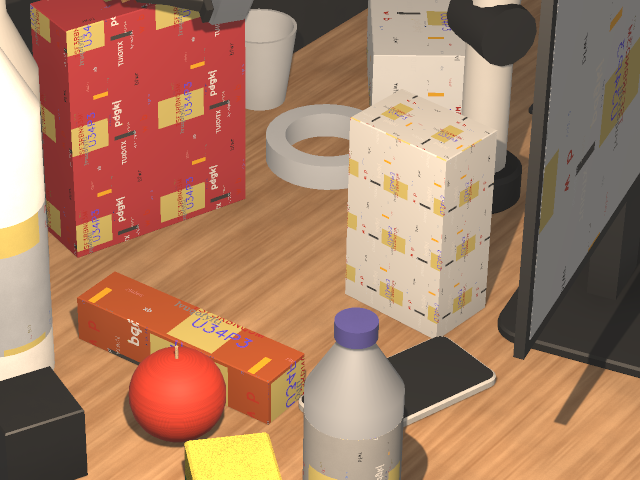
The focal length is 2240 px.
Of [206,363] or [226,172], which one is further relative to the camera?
[226,172]

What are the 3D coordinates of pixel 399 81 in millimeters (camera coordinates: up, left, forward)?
(144, -72, 2037)

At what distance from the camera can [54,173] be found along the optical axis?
1874mm

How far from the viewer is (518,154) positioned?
204.3 cm

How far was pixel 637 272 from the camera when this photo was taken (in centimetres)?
186.7

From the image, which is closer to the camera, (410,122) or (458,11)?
(410,122)

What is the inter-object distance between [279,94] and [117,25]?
32.9 centimetres

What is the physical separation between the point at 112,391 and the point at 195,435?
10.4 cm

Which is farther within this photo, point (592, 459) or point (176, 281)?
point (176, 281)

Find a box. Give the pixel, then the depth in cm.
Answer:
[172,321], 174.3 cm

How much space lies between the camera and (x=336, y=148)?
2047mm

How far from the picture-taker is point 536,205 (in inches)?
58.75

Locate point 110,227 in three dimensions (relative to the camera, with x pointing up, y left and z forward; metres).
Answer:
(0.011, 0.177, 1.893)

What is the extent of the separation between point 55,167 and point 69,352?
0.581ft

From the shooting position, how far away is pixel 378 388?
4.936 ft

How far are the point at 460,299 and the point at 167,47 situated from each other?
1.039ft

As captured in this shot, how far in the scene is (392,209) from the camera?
176.8 centimetres

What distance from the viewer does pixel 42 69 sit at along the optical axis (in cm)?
182.9
